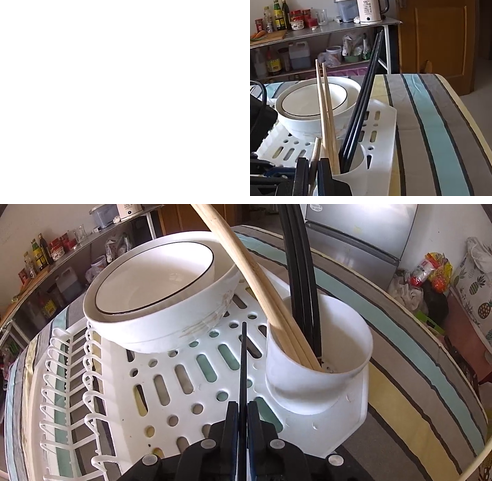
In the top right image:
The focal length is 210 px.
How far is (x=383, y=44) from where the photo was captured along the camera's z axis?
1.578 m

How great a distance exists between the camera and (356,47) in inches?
65.48

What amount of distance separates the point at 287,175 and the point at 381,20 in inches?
50.52

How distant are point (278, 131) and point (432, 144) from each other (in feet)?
0.965

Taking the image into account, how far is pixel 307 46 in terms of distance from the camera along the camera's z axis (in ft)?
5.068

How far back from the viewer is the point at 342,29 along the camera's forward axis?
1273 mm

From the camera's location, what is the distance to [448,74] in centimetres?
178.5

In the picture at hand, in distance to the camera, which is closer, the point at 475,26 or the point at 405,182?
the point at 405,182

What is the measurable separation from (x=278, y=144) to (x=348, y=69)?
138.5 cm

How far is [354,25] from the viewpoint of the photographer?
4.424 ft

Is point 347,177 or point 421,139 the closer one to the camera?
point 347,177

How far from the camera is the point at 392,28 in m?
1.504

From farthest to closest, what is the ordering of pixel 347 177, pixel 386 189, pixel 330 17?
pixel 330 17, pixel 386 189, pixel 347 177

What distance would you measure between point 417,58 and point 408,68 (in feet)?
0.373

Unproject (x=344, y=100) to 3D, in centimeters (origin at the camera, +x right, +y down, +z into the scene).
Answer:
(-4.3, 0.4, 34.7)

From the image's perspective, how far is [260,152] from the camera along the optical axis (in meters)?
0.327

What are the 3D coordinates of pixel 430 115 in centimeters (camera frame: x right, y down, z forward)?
(12.6, 3.5, 43.5)

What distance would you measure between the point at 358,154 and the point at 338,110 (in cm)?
9.0

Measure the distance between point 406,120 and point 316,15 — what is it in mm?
1428

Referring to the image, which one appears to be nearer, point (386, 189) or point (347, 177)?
point (347, 177)

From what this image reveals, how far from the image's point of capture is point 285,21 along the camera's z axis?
149.4 centimetres

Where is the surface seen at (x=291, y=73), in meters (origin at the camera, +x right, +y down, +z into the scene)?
(-0.613, -0.202, 1.571)

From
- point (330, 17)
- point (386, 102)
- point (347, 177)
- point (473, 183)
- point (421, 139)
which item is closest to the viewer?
point (347, 177)
